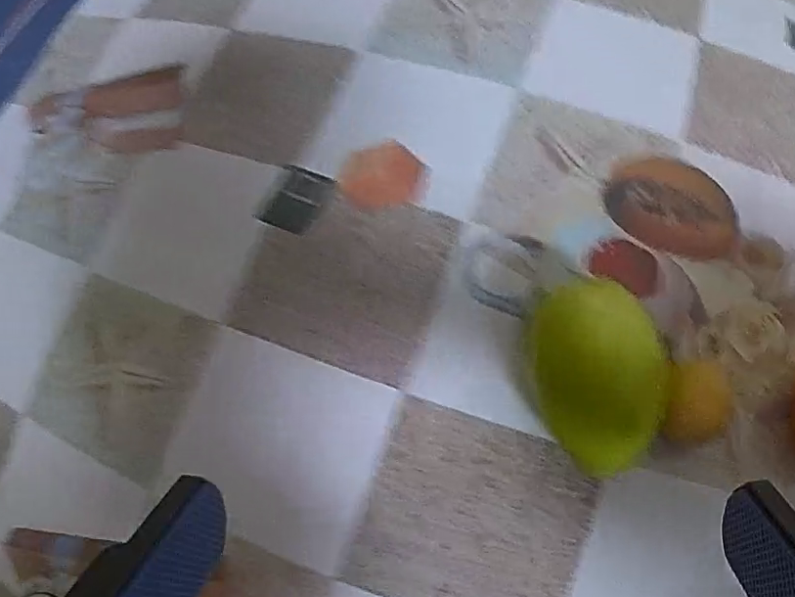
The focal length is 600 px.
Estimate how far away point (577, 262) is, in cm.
19.7
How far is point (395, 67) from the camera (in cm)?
22.6
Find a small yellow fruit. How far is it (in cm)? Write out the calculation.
Location: (700, 403)
Edges: (693, 444), (706, 360)
Apparent size = √((706 - 693)² + (444 - 360)²) = 85 px
Physical size ≈ 2.5 cm
Distance from the camera = focal length · physical size / apparent size = 600 · 2.5 / 85 = 17.6 cm
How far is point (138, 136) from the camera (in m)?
0.217
